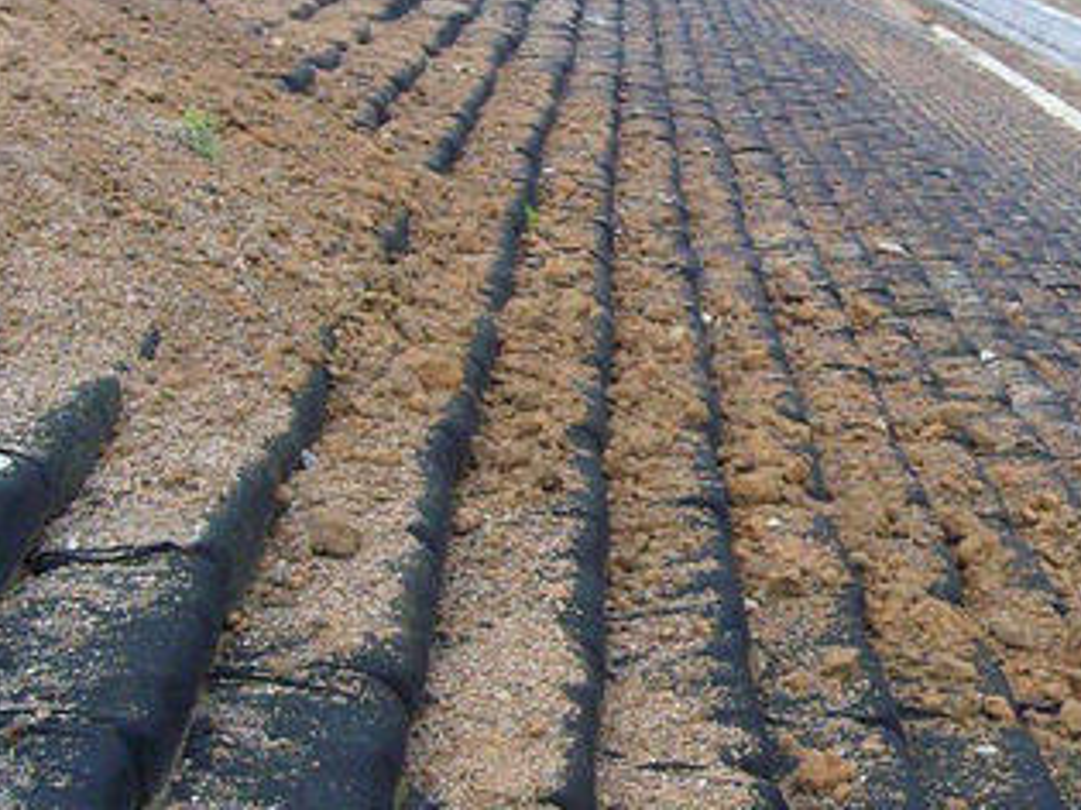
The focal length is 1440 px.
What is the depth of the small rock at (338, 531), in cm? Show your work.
Endpoints: (308, 534), (361, 534)
Real size ≈ 9.5 cm
Size in pixels = 361 - 308 = 53 px
Depth = focal length × real size / size in pixels = 1440 × 9.5 / 53 = 258.1 cm
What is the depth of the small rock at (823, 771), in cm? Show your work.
Endpoints: (791, 772), (856, 772)
Real size ≈ 10.6 cm
Size in pixels = 856 - 791 = 65 px
Depth = focal length × real size / size in pixels = 1440 × 10.6 / 65 = 234.8 cm
